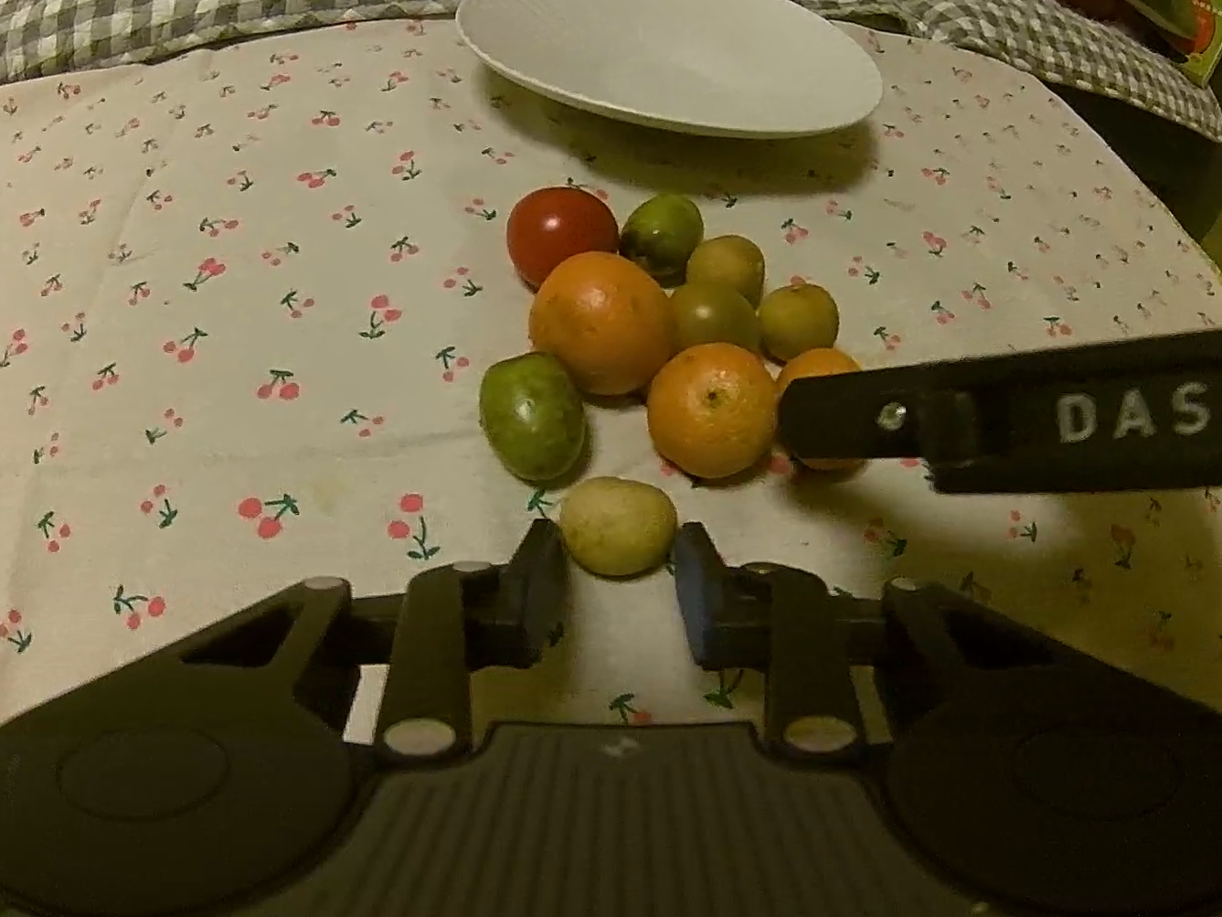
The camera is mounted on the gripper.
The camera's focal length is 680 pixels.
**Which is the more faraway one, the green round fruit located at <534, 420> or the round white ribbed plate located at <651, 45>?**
round white ribbed plate

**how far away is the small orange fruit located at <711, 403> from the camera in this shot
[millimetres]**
174

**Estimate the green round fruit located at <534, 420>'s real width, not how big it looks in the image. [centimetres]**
2.6

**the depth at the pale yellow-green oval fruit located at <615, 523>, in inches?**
6.0

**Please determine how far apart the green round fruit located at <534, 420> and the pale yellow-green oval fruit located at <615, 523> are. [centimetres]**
3.5

